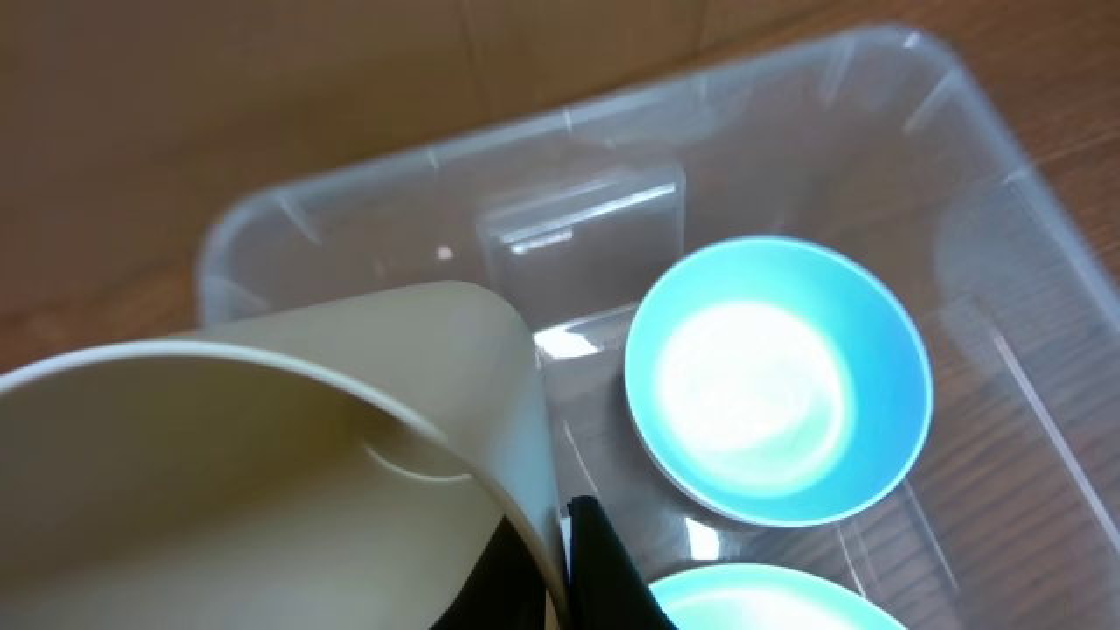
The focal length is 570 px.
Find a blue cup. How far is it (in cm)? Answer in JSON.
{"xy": [779, 382], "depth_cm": 25.8}
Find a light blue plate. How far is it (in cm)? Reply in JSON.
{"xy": [721, 595], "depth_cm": 23.7}
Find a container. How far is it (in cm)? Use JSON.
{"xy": [833, 142], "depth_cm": 24.4}
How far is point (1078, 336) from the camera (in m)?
0.286
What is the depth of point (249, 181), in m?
0.327
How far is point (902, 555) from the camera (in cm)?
26.5
